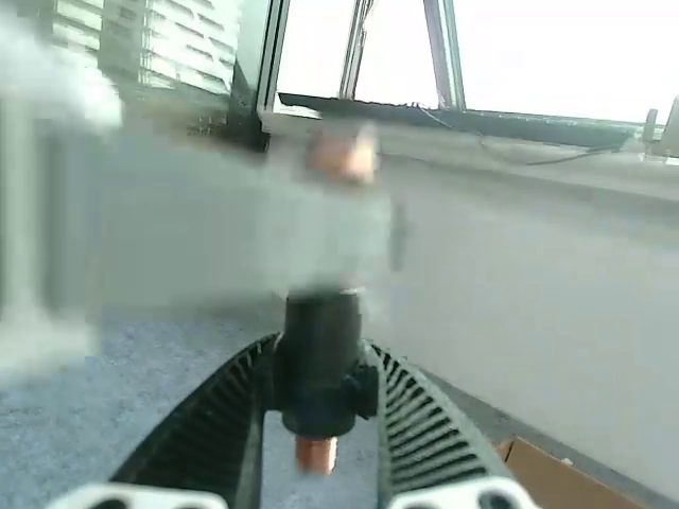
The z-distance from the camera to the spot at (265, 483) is 13.1 inches.
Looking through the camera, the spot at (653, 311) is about 16.2 inches away.
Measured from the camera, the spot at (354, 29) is 26.9 inches away.
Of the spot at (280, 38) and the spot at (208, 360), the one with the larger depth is the spot at (280, 38).
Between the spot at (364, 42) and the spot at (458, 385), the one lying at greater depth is the spot at (364, 42).
